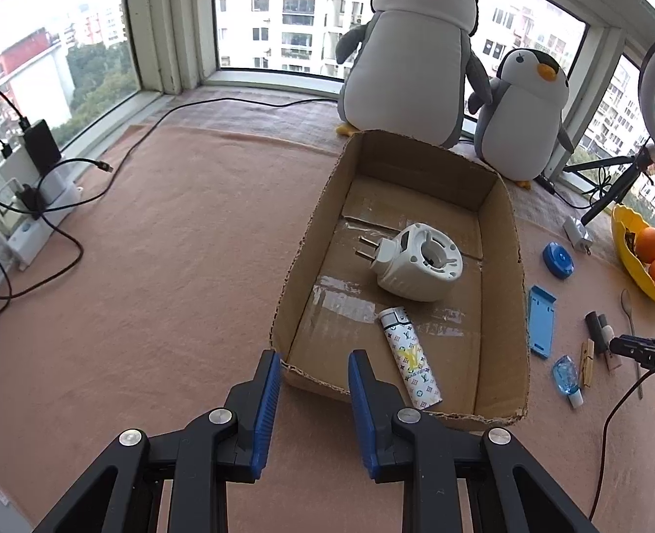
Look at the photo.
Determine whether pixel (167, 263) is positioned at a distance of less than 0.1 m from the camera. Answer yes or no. no
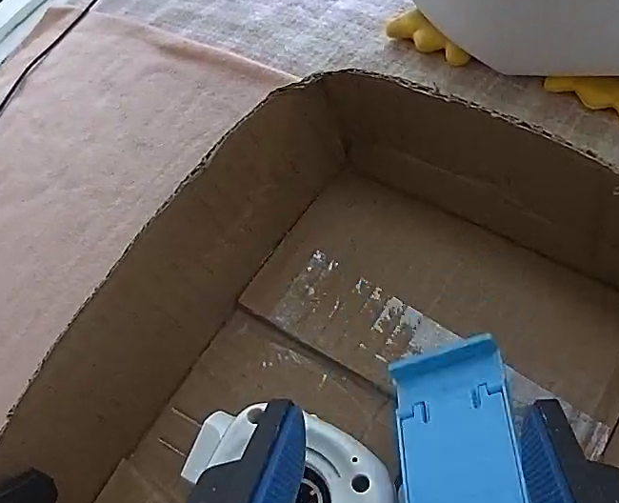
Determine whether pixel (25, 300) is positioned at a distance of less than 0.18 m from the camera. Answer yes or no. no
